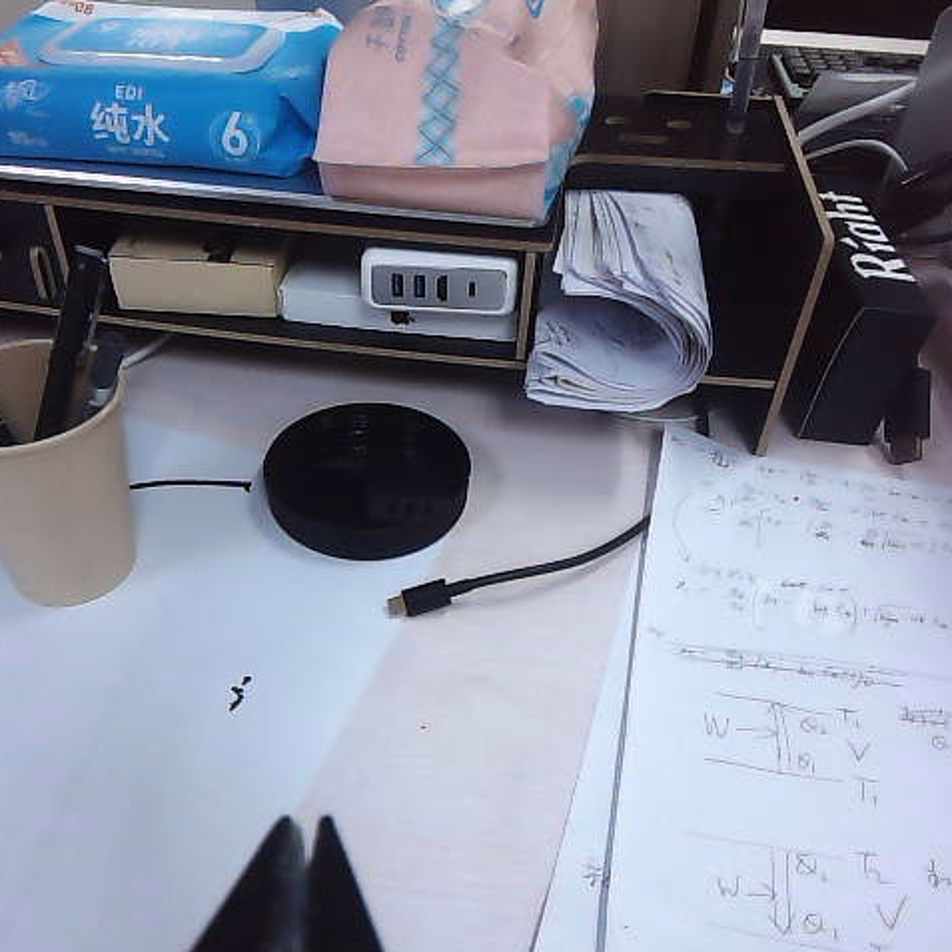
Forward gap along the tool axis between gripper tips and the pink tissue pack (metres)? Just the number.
0.367
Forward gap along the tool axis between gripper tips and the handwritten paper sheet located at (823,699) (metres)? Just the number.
0.197
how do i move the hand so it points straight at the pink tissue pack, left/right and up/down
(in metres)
right by 0.030; up by 0.014
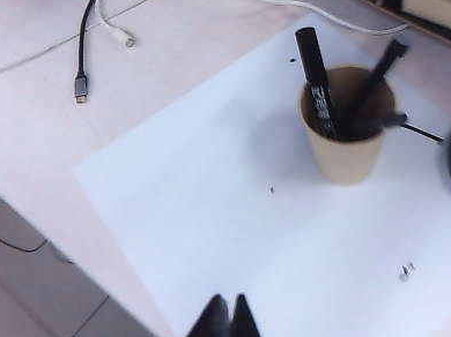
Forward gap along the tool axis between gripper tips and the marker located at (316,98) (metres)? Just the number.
0.286
